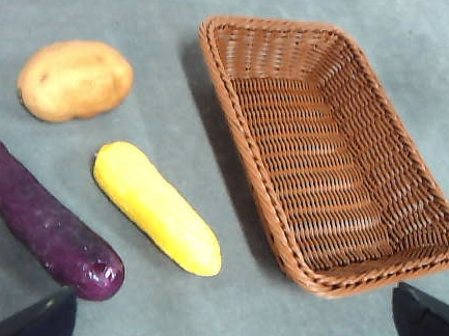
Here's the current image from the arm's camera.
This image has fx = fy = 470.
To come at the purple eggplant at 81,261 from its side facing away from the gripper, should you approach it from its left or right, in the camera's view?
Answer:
left
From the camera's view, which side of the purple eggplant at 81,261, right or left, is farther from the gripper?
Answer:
left
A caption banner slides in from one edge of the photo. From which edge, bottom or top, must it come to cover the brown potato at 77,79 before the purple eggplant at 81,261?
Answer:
top
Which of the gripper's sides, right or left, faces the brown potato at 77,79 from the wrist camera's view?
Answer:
left
